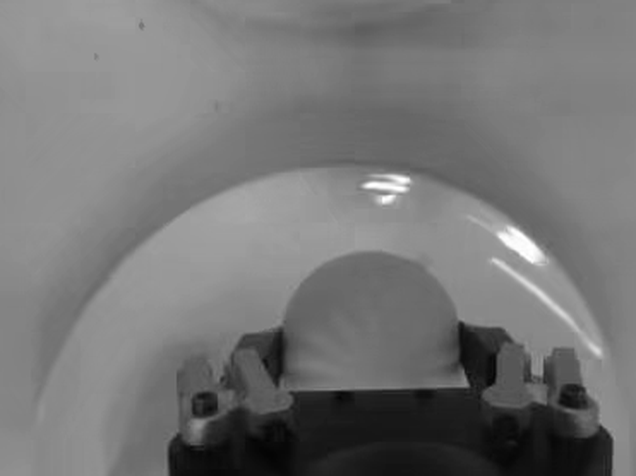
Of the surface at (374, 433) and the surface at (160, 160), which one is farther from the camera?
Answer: the surface at (160, 160)
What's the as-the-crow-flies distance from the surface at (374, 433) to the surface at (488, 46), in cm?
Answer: approx. 26.8cm
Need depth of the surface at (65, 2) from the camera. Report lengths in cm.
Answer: approx. 32.0cm
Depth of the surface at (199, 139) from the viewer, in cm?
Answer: approx. 32.4cm
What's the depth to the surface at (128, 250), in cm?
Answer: approx. 31.9cm
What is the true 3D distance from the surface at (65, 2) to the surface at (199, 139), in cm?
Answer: approx. 10.6cm
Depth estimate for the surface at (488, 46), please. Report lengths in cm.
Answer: approx. 33.8cm
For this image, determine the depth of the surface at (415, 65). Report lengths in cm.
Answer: approx. 33.5cm
